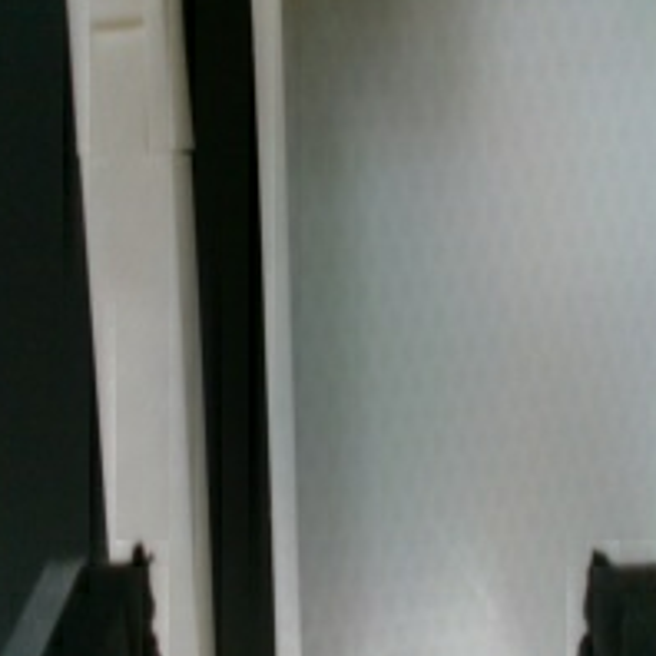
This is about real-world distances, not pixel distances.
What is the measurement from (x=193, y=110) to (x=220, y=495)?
0.211 feet

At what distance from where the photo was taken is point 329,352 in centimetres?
16.0

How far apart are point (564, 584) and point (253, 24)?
143 millimetres

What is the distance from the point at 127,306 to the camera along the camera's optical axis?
0.414 feet

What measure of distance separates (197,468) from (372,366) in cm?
5.5

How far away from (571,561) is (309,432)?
0.09m

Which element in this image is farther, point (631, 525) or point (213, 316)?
point (631, 525)

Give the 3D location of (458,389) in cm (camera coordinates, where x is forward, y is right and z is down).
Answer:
(16.6, 4.2, 1.1)

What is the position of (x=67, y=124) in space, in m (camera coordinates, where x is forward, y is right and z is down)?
(0.144, -0.071, -0.031)

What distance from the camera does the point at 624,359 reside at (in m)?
0.17

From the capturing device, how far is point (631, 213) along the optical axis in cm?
16.5

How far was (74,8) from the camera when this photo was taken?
0.385ft

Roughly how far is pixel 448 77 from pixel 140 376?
0.10m

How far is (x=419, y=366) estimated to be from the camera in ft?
0.54

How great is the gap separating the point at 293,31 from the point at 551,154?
0.08 metres

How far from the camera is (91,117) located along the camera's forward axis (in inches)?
4.74

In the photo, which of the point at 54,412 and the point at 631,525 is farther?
the point at 631,525

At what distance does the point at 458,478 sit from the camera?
16.9 cm

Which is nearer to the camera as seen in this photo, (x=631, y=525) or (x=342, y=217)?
(x=342, y=217)

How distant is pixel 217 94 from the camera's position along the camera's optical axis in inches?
5.80

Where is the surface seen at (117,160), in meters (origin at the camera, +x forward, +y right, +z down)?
(0.122, -0.049, -0.022)
